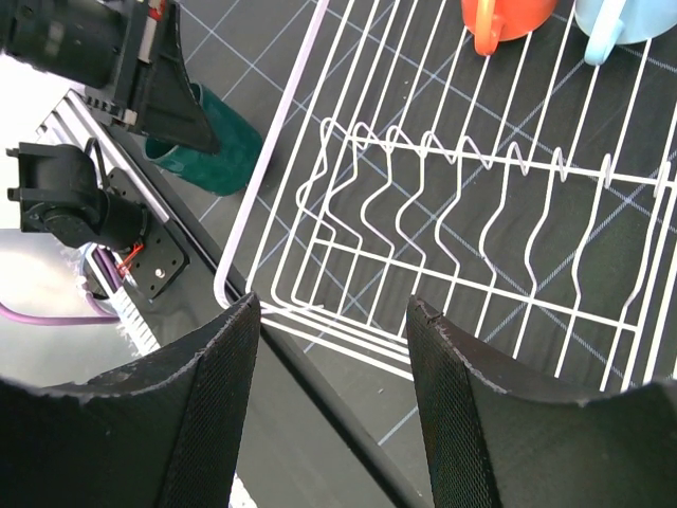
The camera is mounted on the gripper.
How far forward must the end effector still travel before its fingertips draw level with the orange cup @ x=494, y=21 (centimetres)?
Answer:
28.1 cm
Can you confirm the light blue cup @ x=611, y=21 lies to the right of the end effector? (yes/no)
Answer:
Yes
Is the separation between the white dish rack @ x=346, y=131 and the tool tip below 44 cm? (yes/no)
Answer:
Yes
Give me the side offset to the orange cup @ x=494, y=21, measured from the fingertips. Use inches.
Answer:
5.0 in to the right
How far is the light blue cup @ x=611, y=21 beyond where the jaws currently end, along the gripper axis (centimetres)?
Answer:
23.0 cm
